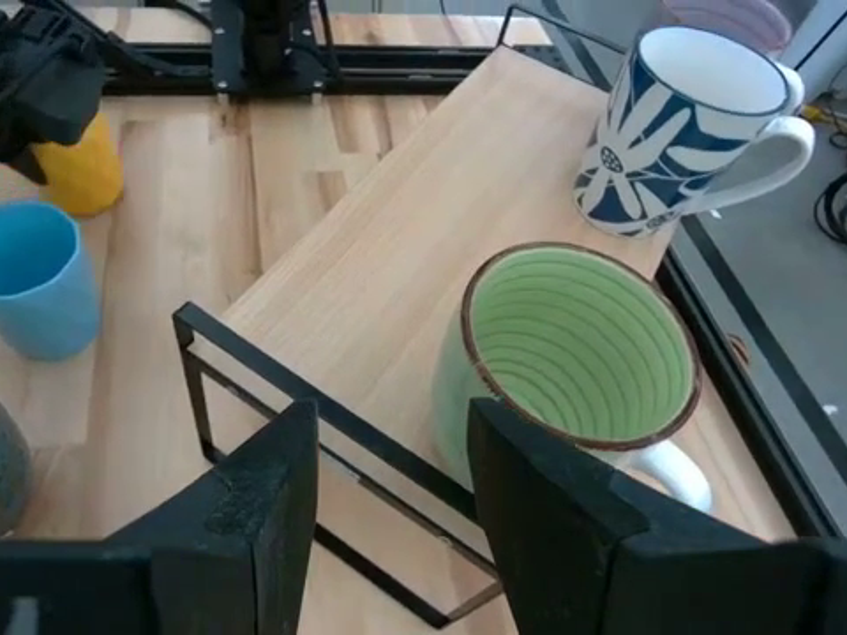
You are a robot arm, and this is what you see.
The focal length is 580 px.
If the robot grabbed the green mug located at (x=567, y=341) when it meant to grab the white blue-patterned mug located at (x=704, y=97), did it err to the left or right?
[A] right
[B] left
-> [B]
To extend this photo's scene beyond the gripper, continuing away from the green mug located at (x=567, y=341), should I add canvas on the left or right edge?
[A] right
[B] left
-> [B]
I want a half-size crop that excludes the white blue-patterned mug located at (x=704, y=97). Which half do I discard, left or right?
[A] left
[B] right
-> [B]
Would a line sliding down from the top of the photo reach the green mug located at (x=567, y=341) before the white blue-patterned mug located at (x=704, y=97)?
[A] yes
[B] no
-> [B]
